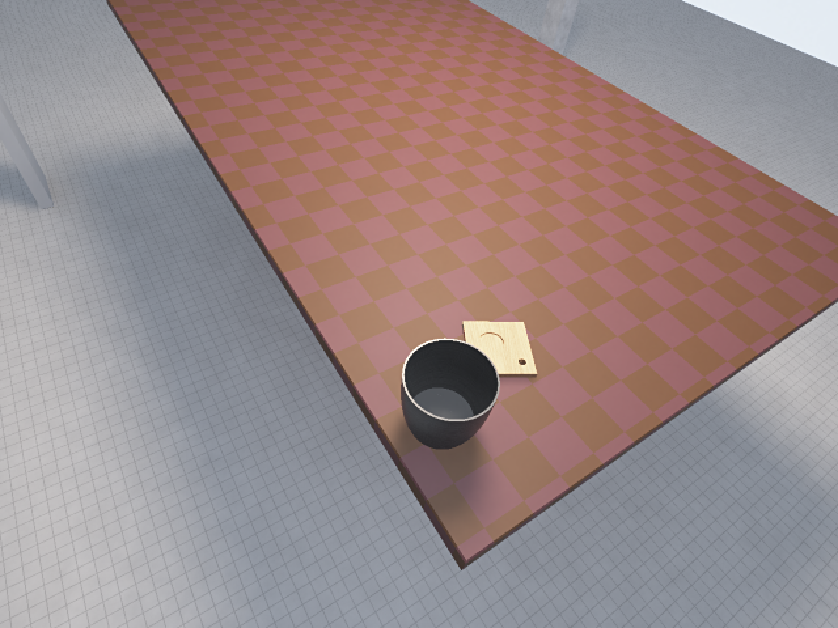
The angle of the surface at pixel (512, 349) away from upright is 90°.
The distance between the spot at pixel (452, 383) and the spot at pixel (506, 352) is 3.9in.
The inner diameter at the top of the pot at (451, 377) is 4.0in.
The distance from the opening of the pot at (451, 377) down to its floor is 3.3in.
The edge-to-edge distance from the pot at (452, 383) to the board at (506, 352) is 1.3in.
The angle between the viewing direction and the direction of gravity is 41°.
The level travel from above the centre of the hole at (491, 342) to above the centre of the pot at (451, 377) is 5.5in.
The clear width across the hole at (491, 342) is 1.4in.
